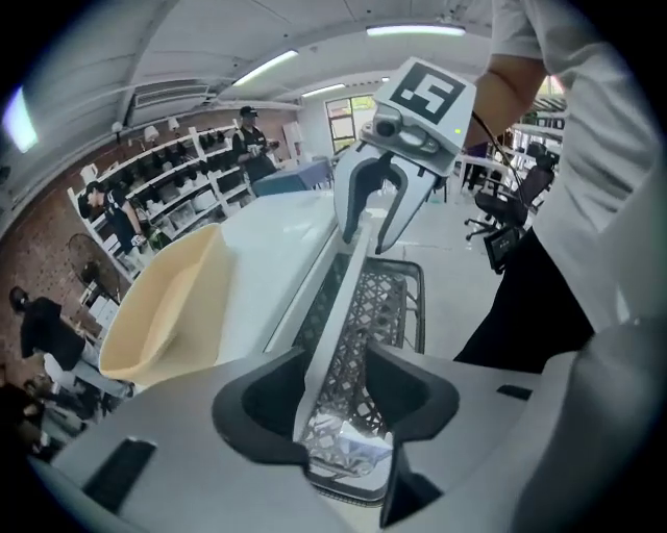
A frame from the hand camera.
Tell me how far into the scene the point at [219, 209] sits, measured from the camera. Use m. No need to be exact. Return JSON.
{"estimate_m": 2.7}

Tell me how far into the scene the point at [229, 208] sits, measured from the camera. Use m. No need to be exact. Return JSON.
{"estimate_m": 2.6}

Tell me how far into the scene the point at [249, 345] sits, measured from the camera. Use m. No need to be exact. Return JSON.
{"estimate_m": 0.1}

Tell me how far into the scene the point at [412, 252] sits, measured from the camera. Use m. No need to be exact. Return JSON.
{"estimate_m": 1.5}

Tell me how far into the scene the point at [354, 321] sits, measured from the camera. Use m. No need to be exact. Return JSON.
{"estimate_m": 0.4}

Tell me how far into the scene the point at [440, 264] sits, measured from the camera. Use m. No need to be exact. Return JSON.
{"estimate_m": 1.3}

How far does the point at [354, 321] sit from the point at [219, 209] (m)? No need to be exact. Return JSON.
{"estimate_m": 3.6}

